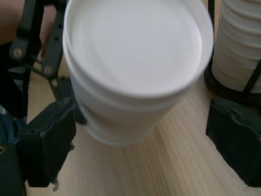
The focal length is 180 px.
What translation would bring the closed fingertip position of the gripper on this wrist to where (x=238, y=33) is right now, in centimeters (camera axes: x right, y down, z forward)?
(9.4, -6.6, 5.3)

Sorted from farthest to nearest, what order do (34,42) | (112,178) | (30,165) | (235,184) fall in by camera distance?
(112,178) → (235,184) → (34,42) → (30,165)

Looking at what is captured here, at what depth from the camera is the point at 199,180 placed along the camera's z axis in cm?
19.2

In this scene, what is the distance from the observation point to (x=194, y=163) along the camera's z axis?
20.2 centimetres

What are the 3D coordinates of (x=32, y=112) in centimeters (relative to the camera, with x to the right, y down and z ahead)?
(-17.7, 2.6, 31.3)

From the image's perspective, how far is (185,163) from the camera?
8.06 inches

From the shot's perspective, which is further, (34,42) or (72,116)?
(34,42)

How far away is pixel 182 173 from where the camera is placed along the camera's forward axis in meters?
0.200

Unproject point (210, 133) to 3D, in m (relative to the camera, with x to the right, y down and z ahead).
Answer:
(0.041, 0.018, 0.092)

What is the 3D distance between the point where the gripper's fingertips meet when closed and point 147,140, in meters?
0.129

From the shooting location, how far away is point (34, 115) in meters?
0.308

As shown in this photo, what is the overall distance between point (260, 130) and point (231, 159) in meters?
0.021

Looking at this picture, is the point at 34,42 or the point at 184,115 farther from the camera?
the point at 184,115

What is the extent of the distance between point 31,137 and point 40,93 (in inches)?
12.03

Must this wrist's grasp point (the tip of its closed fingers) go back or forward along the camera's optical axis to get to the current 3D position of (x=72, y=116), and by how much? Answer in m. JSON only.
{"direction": "back", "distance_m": 0.030}

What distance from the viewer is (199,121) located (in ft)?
0.742

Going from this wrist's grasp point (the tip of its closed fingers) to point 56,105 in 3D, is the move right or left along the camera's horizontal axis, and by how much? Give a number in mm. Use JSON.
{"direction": "left", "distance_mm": 41}

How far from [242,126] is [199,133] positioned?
0.158m

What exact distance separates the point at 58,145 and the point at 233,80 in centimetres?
20.8

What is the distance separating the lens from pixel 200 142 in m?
0.213

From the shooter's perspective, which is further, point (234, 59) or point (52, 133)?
point (234, 59)

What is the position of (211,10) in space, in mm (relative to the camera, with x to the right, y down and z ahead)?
(88, -96, 194)

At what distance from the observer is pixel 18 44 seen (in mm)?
134

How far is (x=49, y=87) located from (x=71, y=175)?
7.11 inches

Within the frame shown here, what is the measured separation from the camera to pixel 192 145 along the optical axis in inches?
8.41

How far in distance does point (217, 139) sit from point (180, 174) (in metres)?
0.133

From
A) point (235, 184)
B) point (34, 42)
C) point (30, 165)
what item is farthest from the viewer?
point (235, 184)
